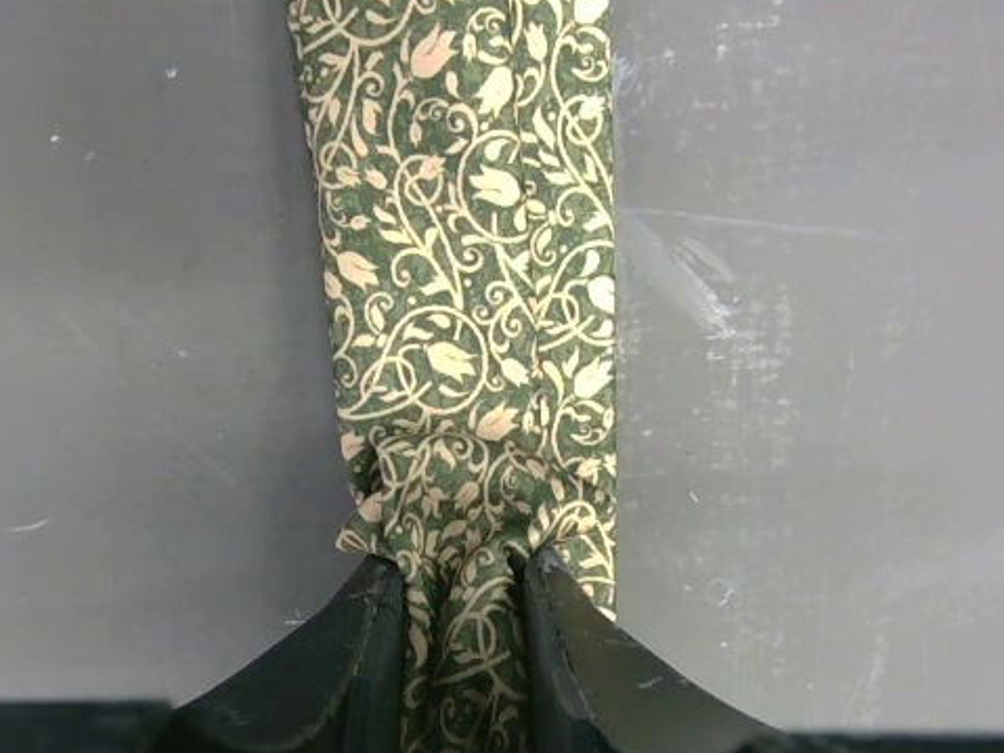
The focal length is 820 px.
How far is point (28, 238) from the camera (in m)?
0.146
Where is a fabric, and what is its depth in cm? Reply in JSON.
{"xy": [453, 70], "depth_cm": 13.0}
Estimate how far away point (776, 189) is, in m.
0.139
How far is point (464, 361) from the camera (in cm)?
13.9
